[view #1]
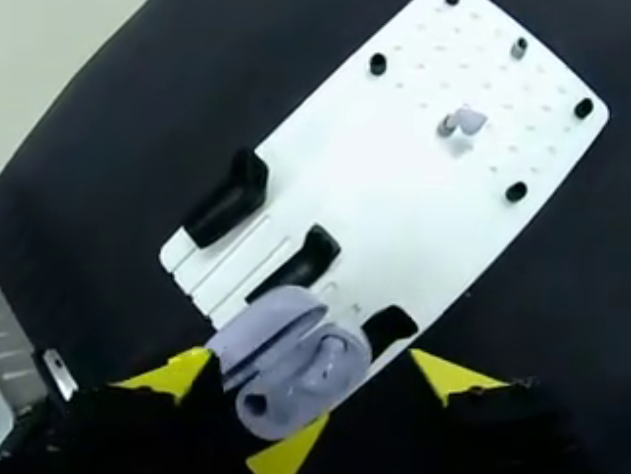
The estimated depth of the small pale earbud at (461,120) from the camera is 21.7 centimeters.
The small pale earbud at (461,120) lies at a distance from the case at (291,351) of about 16.3 centimeters.
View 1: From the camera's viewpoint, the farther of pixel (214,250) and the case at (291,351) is pixel (214,250).
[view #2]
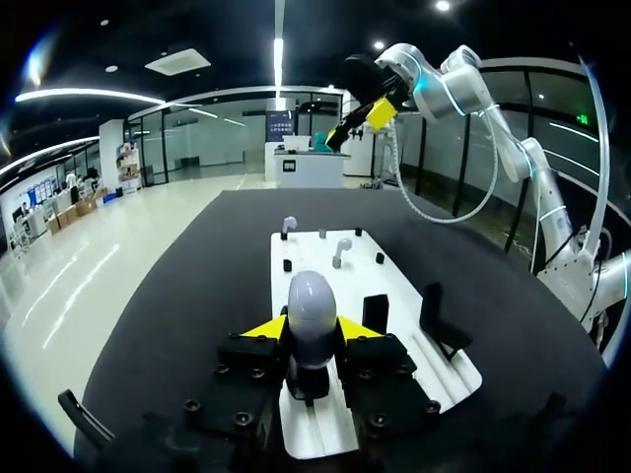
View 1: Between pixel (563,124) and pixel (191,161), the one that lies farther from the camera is pixel (191,161).
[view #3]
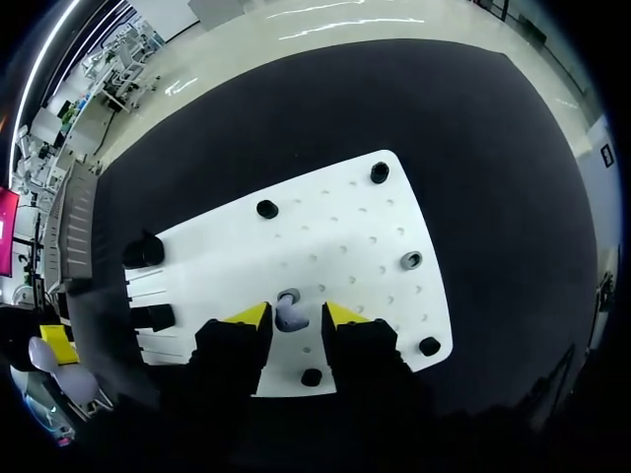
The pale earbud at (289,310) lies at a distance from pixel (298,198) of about 7.7 centimeters.
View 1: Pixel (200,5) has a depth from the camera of 28.9 centimeters.
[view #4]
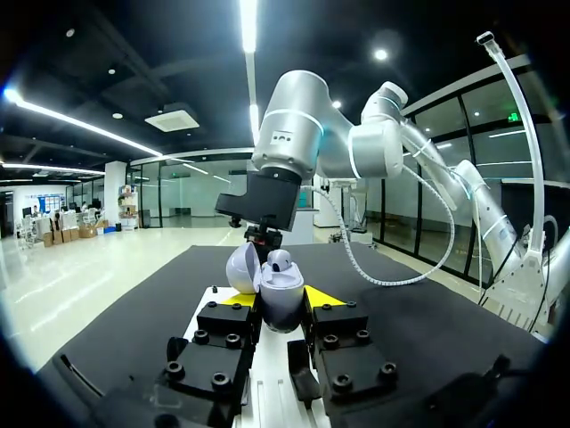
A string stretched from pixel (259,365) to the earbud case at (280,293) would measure 12.3 centimeters.
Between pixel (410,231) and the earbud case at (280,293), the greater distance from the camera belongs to pixel (410,231).
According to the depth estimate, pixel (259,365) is 15.3 centimeters from the camera.
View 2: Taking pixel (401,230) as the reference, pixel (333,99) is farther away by 379.5 centimeters.
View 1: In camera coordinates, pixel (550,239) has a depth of 23.7 centimeters.
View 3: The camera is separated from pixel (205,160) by 18.1 centimeters.
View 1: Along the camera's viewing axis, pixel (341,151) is 25.8 centimeters out.
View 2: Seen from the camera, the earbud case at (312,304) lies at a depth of 9.1 centimeters.
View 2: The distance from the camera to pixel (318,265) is 25.6 centimeters.
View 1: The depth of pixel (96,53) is 30.6 centimeters.
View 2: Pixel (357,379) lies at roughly 6.3 centimeters from the camera.
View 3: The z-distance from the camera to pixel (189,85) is 147.8 centimeters.
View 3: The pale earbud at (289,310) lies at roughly 10.4 centimeters from the camera.
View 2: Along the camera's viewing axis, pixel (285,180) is 240.6 centimeters out.
